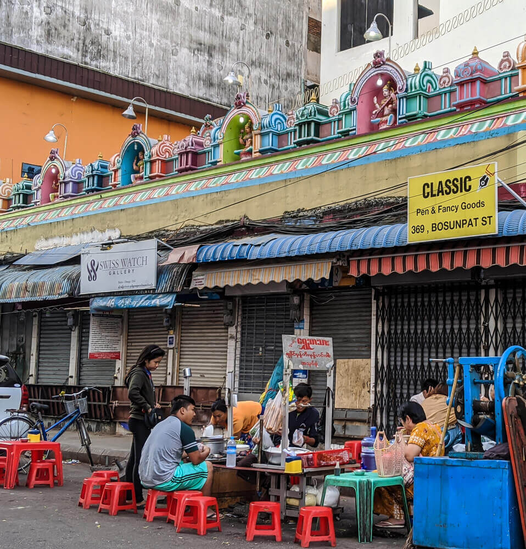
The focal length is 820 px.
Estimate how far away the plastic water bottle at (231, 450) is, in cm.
853.1
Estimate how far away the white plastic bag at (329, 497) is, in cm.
836.7
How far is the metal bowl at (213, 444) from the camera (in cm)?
921.1
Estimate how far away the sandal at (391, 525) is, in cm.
792.6
